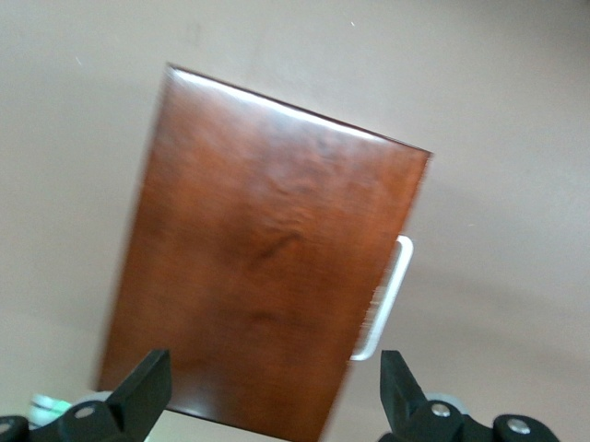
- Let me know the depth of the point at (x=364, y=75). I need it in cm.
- Around 52.1 cm.
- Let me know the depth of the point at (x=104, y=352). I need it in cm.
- Around 37.0 cm.
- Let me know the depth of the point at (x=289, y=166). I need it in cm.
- Around 33.6 cm.
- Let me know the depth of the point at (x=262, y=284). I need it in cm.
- Around 35.9 cm.
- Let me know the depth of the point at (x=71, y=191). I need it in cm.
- Around 54.4 cm.
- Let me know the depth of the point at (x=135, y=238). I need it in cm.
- Around 34.6 cm.
